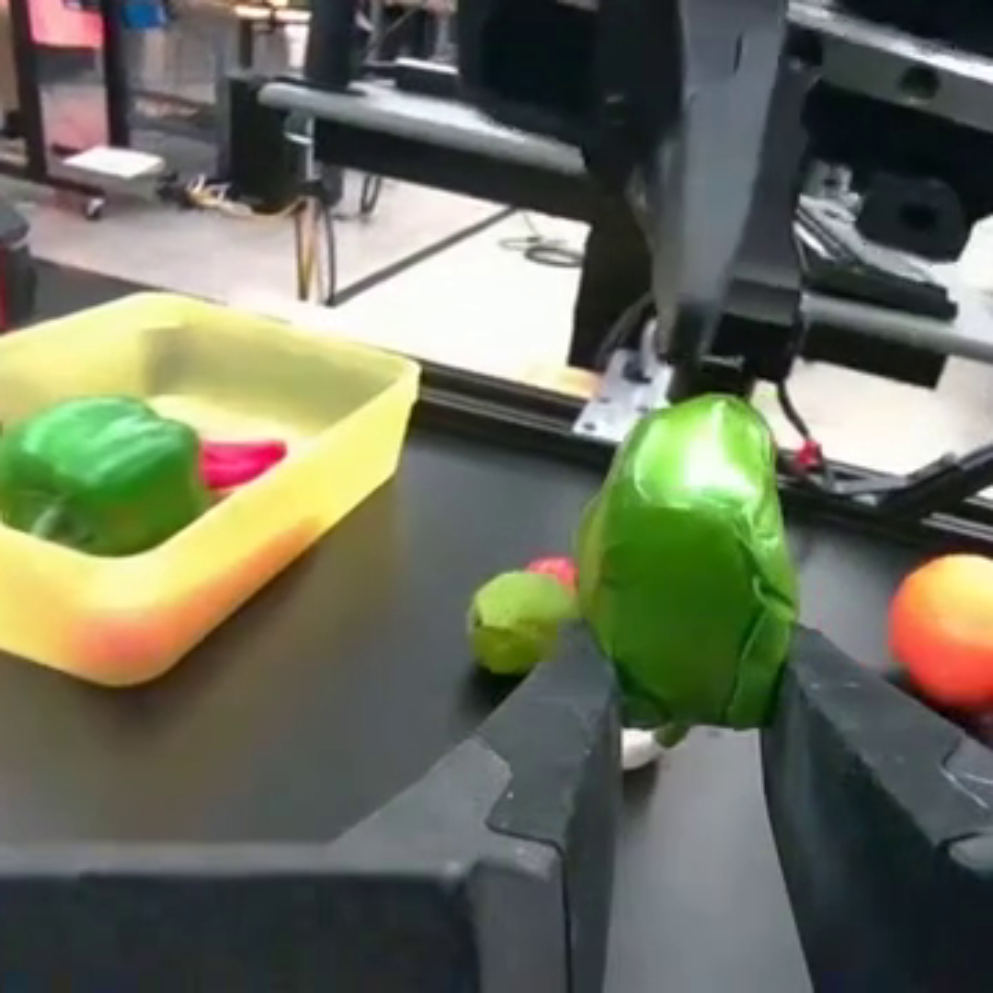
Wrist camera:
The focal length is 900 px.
With x increasing rightward, is the step dx from the orange at [972, 627] to the image centre positive?
Answer:
No.
If both were identical tools, which would look smaller to this wrist camera, the orange at [972, 627] or the small green pepper at [688, 561]?
Answer:
The orange.
If the small green pepper at [688, 561] gets picked up only if it is not closer to the camera than the orange at [972, 627], does the small green pepper at [688, 561] get picked up?
Answer:
No.
To put a marker next to the orange at [972, 627] on the side nearest the small green pepper at [688, 561], should it go on the left or right of the orange at [972, 627] in the photo?
Answer:
Left.
If x were measured leftward from the right edge, which of the yellow bin at [133, 577] and the image centre would have the higher x, the object or the centre?
Answer:
The object.
